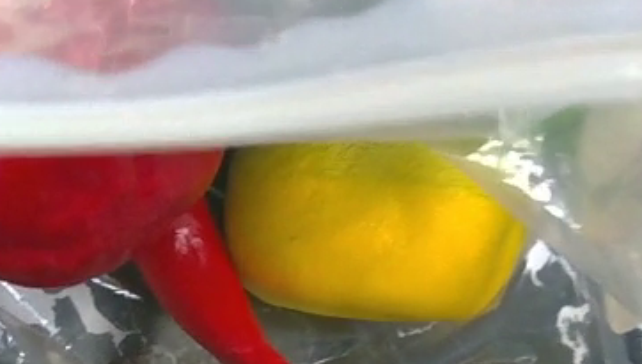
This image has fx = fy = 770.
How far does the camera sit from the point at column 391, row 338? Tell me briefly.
Along the camera's viewing axis, the point at column 391, row 338 is 9.1in out.

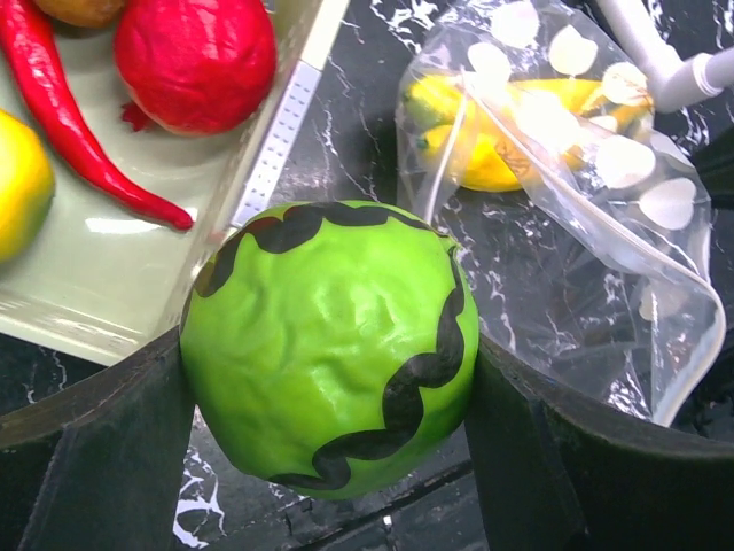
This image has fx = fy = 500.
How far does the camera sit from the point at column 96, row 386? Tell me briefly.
Along the camera's viewing axis, the point at column 96, row 386 is 3.7in out.

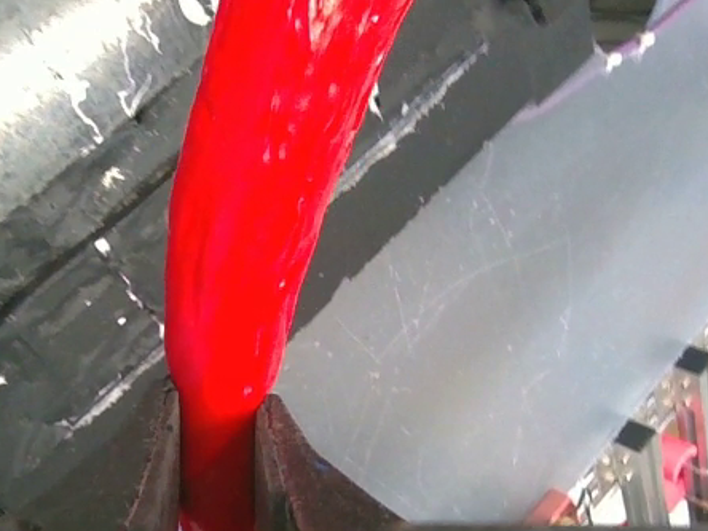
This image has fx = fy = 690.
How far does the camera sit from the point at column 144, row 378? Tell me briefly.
Along the camera's viewing axis, the point at column 144, row 378 is 12.6in out.

